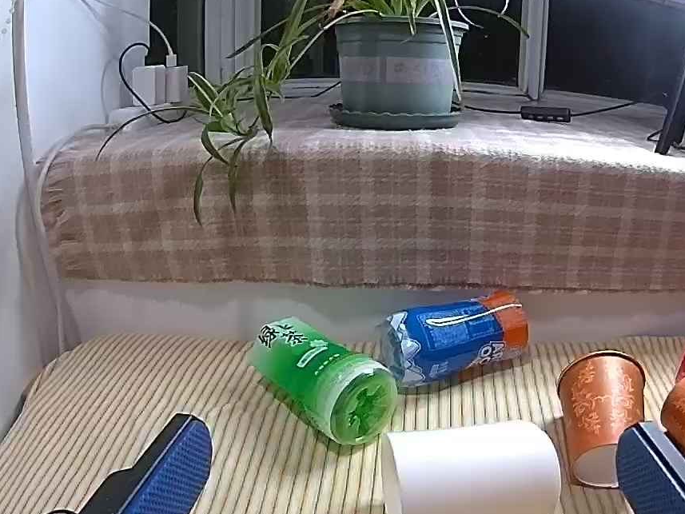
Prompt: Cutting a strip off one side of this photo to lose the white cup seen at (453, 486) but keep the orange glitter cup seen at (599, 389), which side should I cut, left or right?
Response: Left

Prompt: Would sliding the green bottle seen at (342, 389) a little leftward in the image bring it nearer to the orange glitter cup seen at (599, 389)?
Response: No

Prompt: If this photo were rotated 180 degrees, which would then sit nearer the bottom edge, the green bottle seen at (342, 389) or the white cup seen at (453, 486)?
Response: The green bottle

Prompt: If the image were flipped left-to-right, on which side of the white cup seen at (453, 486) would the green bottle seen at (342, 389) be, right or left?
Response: Right

